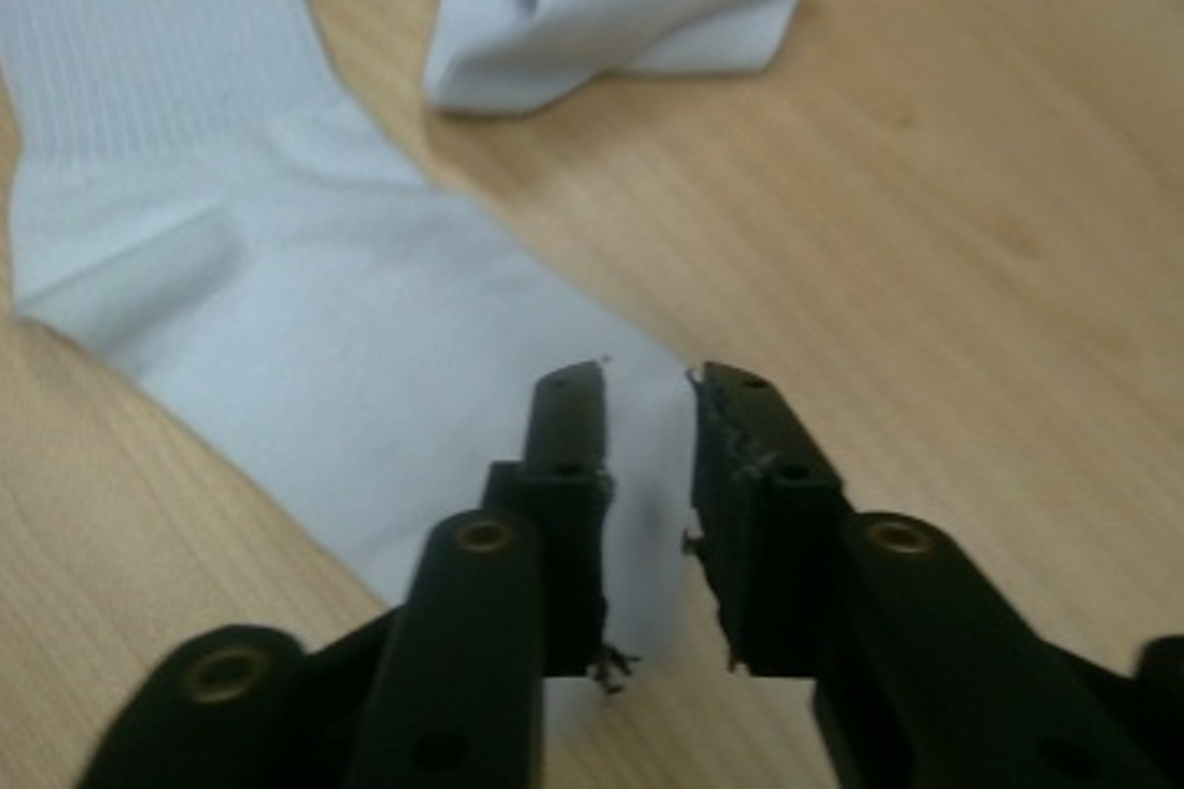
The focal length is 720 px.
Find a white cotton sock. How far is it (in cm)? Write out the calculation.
Position in the image: (304, 294)
Edges: (222, 449), (428, 185)
Apparent span = sqrt((428 - 222)^2 + (449 - 185)^2) = 335 px
Real span: about 7.8 cm
Depth = focal length * real span / apparent span = 720 * 7.8 / 335 = 16.8 cm
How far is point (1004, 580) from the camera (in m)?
0.173
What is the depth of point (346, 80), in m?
0.180
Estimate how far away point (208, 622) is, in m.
0.146
